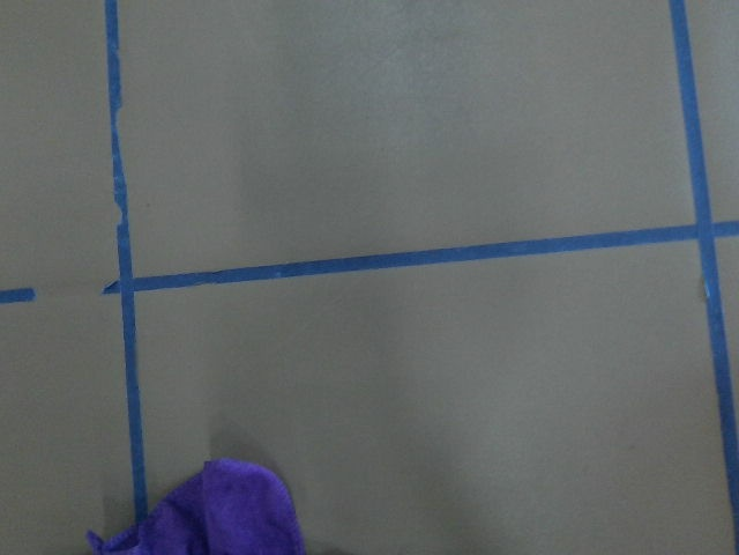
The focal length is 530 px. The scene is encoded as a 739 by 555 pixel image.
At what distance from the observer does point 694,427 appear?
0.350m

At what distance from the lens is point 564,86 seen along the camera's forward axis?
0.365 meters

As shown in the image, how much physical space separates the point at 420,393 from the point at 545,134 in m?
0.197

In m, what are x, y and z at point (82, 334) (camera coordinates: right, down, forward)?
(-0.211, 0.043, 0.391)

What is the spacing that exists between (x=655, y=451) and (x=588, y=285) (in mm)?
118

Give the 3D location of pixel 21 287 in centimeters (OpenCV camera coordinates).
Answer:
(-26.0, 0.9, 39.7)

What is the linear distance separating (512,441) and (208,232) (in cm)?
25.7

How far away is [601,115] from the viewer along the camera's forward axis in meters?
0.362

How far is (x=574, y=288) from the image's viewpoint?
36.0cm

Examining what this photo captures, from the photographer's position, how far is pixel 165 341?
0.386m

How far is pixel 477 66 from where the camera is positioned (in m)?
0.371

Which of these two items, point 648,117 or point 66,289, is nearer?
point 648,117

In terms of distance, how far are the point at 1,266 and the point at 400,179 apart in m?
0.304

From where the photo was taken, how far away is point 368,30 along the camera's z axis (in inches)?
14.92

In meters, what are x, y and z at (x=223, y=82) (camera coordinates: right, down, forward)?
(-0.107, -0.140, 0.388)

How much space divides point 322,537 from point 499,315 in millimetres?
197

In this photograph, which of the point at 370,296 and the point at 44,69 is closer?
the point at 370,296

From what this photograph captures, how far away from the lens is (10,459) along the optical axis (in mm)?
393

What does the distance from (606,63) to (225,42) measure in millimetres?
269

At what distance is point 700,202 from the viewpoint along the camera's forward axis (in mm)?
354
